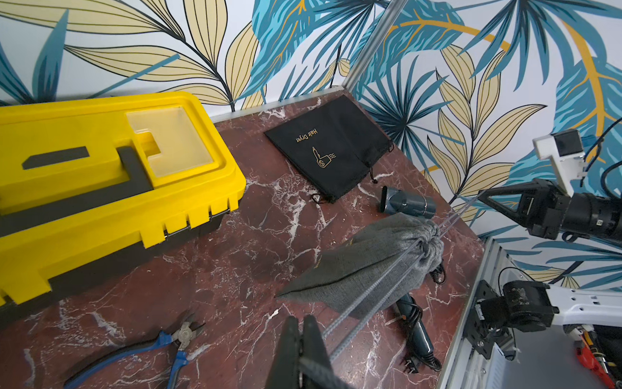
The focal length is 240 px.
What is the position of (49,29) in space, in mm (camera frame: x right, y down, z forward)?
(-327, -193, 279)

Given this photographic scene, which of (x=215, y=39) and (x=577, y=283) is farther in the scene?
(x=577, y=283)

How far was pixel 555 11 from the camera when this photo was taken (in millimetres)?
580

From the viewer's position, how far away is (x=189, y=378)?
0.327m

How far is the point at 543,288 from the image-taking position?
53.7 cm

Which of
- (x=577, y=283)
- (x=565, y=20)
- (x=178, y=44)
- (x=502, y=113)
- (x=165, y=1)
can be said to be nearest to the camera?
(x=165, y=1)

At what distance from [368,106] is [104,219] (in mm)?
934

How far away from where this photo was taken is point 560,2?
571 mm

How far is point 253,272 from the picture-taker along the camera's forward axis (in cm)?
43.5

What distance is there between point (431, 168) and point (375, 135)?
260 mm

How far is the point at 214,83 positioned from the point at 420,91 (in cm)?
66.9

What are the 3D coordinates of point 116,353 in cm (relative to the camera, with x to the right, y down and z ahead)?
(-24.6, 18.7, 29.4)

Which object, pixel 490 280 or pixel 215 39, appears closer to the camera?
pixel 215 39

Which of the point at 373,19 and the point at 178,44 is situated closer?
the point at 178,44

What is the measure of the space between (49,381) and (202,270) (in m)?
0.197

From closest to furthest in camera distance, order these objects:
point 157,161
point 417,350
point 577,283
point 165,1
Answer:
point 157,161 → point 165,1 → point 417,350 → point 577,283

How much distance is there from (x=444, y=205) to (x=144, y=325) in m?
0.857

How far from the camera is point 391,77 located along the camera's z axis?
871 millimetres

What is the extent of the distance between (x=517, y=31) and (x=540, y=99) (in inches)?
6.89

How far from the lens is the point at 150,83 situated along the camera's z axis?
16.43 inches

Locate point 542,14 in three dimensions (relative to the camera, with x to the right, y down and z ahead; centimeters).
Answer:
(55.4, -40.7, 59.4)

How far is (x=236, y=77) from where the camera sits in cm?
55.4

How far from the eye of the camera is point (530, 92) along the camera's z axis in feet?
2.157
